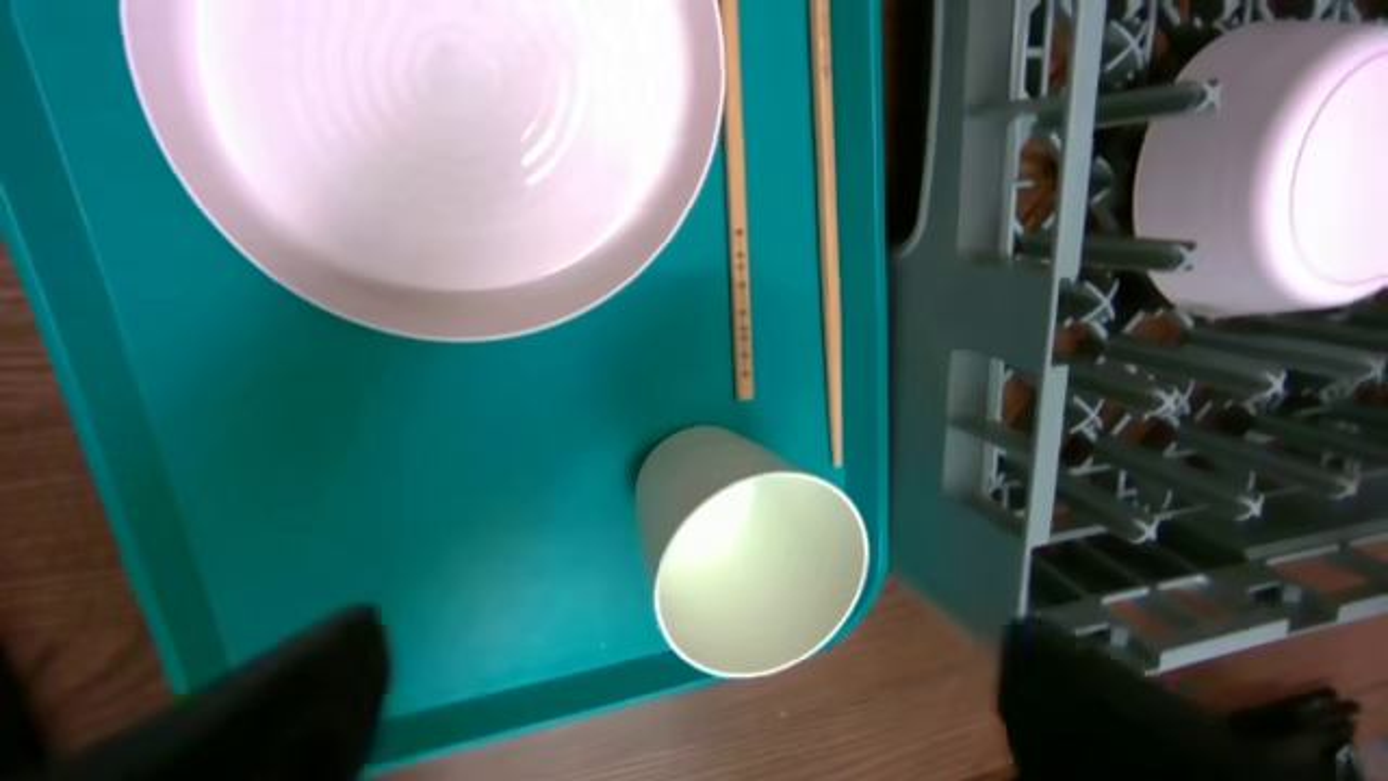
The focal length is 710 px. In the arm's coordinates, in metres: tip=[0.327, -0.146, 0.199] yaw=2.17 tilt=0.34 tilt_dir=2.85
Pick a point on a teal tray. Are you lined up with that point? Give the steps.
Teal tray: at (339, 465)
Going straight down, the gripper lands at: (559, 357)
Offset right in the picture ≈ -0.086 m
Offset up in the picture ≈ -0.041 m
Picture right, in the arm's axes = (cos(yaw), sin(yaw)) = (cos(2.17), sin(2.17)) = (-0.564, 0.826)
Picture up, in the arm's axes = (-sin(yaw), cos(yaw)) = (-0.826, -0.564)
Move = offset right × picture right + offset up × picture up = -0.086 × (-0.564, 0.826) + (-0.041) × (-0.826, -0.564) = (0.082, -0.048) m
Target = tip + move = (0.327, -0.146) + (0.082, -0.048) = (0.409, -0.194) m
Distance to move = √(0.082² + (-0.048)²) = 0.095 m
Lined up (within 0.02 m)? 0.095 ≥ 0.02, so no
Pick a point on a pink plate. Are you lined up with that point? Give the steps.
Pink plate: at (441, 152)
Going straight down, the gripper lands at: (559, 357)
Offset right in the picture ≈ -0.040 m
Offset up in the picture ≈ 0.077 m
Picture right, in the arm's axes = (cos(yaw), sin(yaw)) = (cos(2.17), sin(2.17)) = (-0.564, 0.826)
Picture up, in the arm's axes = (-sin(yaw), cos(yaw)) = (-0.826, -0.564)
Move = offset right × picture right + offset up × picture up = -0.040 × (-0.564, 0.826) + 0.077 × (-0.826, -0.564) = (-0.041, -0.076) m
Target = tip + move = (0.327, -0.146) + (-0.041, -0.076) = (0.286, -0.222) m
Distance to move = √((-0.041)² + (-0.076)²) = 0.086 m
Lined up (within 0.02 m)? 0.086 ≥ 0.02, so no
